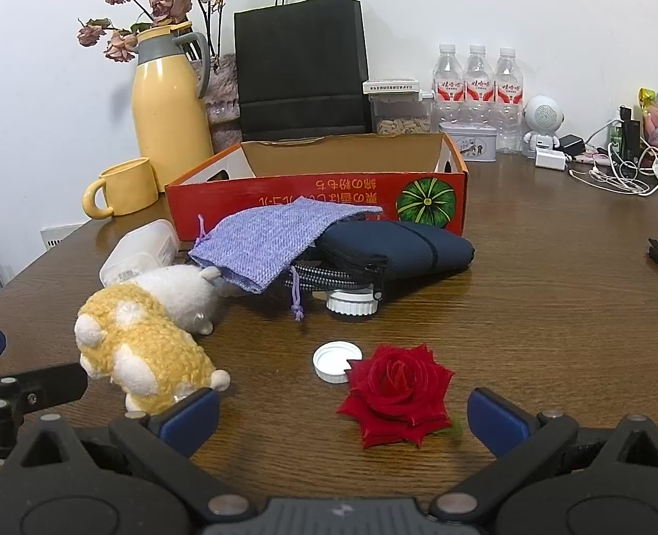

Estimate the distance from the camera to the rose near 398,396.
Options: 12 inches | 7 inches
7 inches
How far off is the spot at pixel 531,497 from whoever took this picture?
2 inches.
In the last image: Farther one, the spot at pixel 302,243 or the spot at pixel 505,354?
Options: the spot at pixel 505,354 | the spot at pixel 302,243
the spot at pixel 302,243
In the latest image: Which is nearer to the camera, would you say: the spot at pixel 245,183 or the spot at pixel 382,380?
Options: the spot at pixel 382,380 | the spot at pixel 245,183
the spot at pixel 382,380
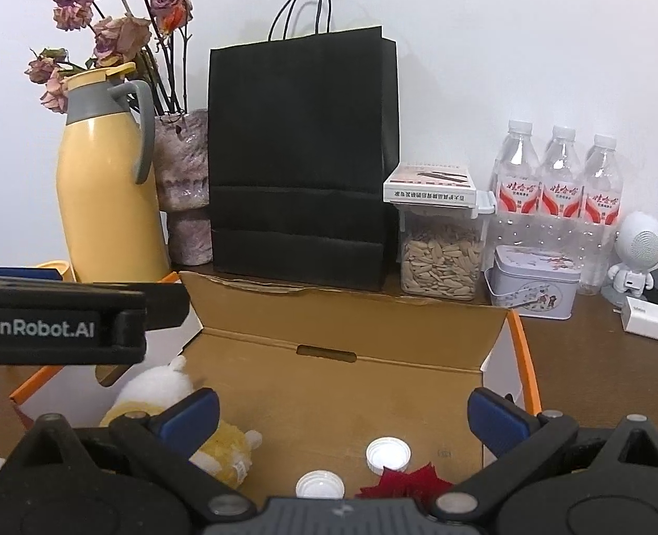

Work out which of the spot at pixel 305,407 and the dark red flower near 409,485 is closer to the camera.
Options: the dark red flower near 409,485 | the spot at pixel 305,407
the dark red flower near 409,485
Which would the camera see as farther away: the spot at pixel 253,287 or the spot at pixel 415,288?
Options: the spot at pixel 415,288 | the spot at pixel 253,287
the spot at pixel 415,288
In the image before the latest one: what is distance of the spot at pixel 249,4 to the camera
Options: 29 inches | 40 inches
29 inches
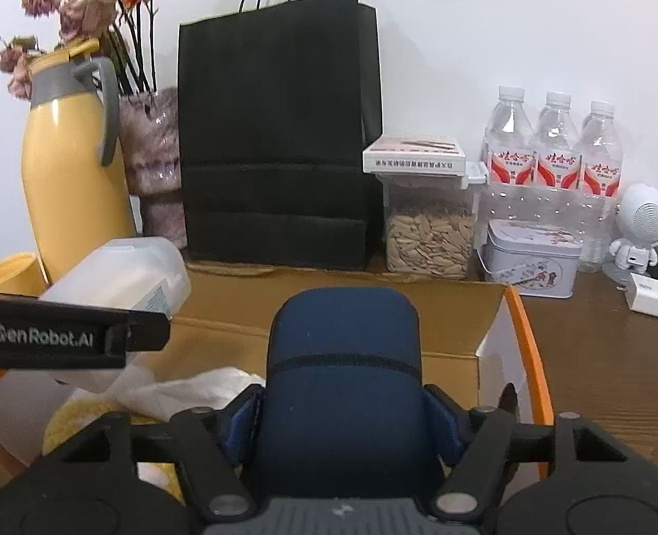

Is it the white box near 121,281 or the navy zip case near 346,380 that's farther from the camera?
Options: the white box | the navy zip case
the white box
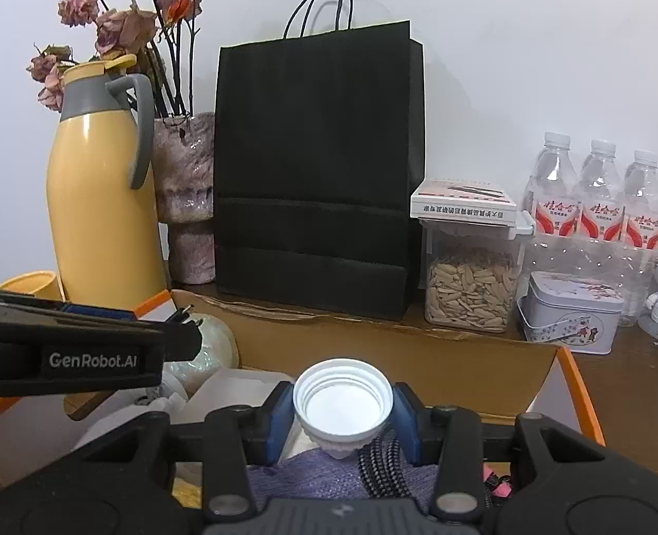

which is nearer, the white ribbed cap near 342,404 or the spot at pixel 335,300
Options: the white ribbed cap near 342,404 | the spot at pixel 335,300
the white ribbed cap near 342,404
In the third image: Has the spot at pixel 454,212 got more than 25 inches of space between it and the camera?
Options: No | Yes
No
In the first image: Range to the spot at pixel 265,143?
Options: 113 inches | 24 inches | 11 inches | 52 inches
24 inches
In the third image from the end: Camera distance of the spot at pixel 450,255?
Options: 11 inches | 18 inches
18 inches
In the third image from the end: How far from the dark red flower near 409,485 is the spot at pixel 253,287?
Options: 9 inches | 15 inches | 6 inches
9 inches
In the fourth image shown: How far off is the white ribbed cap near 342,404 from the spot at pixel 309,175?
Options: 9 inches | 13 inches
13 inches
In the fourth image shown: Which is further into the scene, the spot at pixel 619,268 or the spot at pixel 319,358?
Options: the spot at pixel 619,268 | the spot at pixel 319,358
the spot at pixel 619,268
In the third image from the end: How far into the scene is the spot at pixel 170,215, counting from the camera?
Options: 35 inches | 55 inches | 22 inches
22 inches
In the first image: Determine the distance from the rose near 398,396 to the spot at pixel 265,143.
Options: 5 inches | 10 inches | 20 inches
20 inches
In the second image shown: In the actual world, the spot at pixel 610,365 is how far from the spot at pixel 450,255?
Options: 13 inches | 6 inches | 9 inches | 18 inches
9 inches
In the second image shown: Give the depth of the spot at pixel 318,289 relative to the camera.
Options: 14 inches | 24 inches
14 inches
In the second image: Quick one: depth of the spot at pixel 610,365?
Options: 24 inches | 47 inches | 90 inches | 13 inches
13 inches
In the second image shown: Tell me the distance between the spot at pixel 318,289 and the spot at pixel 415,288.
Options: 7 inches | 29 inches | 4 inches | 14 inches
7 inches
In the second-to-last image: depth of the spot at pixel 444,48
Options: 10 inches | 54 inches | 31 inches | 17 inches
17 inches
